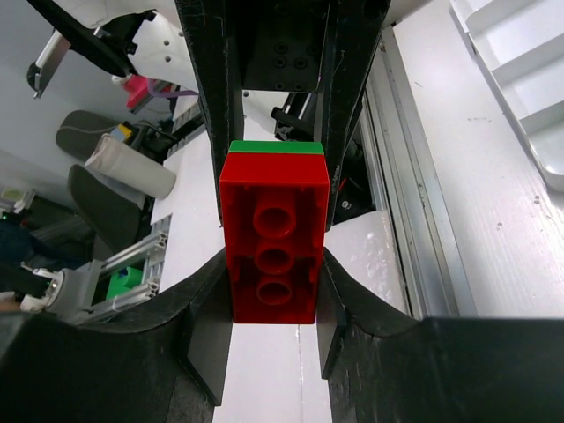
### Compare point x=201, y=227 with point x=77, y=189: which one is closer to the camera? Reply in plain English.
Between point x=201, y=227 and point x=77, y=189, the one that comes first in depth is point x=201, y=227.

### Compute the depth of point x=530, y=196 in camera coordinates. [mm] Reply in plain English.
Looking through the camera, point x=530, y=196 is about 343 mm away.

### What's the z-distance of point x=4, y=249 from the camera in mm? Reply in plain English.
The picture puts point x=4, y=249 at a depth of 1859 mm.

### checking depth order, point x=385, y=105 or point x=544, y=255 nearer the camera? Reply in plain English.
When point x=385, y=105 and point x=544, y=255 are compared by distance to the camera, the closer is point x=544, y=255.

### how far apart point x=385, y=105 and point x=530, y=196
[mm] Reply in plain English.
The direct distance between point x=385, y=105 and point x=530, y=196 works out to 255 mm.

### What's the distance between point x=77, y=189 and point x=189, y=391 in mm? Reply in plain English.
The vector from point x=77, y=189 to point x=189, y=391 has a length of 1875 mm.

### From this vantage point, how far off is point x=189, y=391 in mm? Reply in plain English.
The picture puts point x=189, y=391 at a depth of 78 mm.

